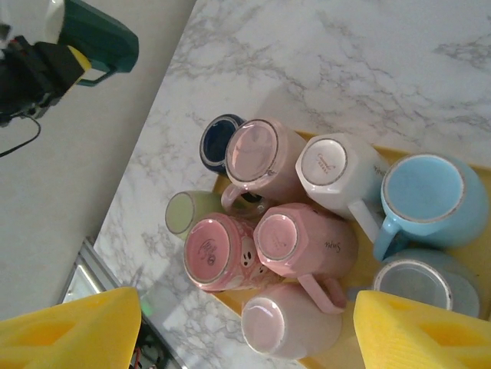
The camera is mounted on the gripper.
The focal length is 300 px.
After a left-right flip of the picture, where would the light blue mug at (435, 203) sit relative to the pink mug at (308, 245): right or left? left
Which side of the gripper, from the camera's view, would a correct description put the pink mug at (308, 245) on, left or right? right
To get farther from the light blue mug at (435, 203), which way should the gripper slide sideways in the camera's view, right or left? left
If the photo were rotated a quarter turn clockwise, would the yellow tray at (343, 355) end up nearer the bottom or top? bottom
